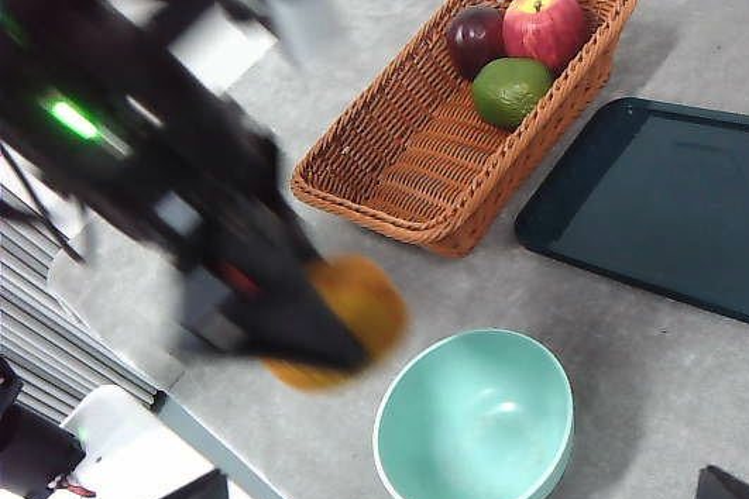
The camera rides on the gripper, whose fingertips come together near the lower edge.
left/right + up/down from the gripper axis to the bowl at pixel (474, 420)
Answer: Right: 0.3 in / down: 5.2 in.
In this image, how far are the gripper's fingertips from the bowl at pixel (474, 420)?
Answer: 11.6 in.
